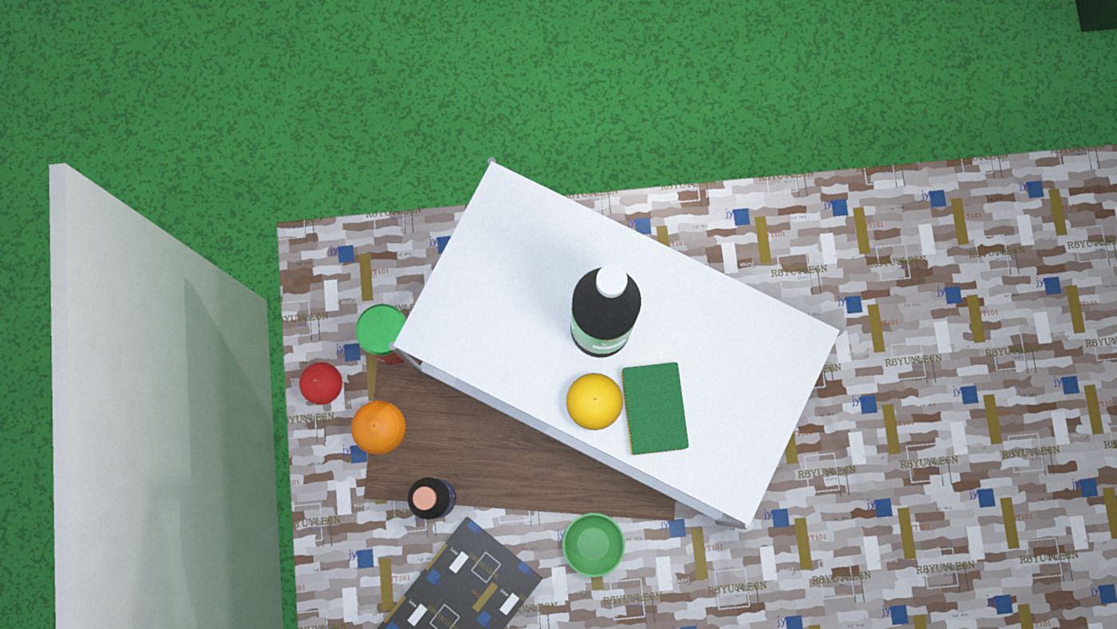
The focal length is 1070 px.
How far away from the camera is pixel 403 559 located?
155.4cm

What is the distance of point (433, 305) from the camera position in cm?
135.1

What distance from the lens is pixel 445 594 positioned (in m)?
1.513

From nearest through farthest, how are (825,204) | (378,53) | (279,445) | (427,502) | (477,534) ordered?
(427,502) < (477,534) < (825,204) < (279,445) < (378,53)

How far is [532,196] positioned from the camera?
4.514 ft

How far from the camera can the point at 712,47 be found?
2.345 metres

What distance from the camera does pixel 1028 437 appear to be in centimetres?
158.3

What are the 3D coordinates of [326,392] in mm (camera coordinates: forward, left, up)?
(1544, 336, -113)

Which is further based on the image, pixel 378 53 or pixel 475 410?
pixel 378 53

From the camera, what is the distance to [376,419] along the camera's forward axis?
59.65 inches

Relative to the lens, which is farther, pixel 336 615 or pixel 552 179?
pixel 552 179

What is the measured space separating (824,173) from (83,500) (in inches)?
44.99

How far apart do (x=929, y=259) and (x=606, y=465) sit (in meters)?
0.587

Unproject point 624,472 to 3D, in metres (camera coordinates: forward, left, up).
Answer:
(1.559, -0.096, -0.230)

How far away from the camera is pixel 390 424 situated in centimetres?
151.9

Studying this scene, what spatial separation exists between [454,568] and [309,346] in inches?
15.64

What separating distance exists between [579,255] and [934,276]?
60.7 cm

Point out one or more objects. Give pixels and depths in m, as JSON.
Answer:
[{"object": "bowl", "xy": [594, 544], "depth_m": 1.553}, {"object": "bottle", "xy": [431, 498], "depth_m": 1.422}]
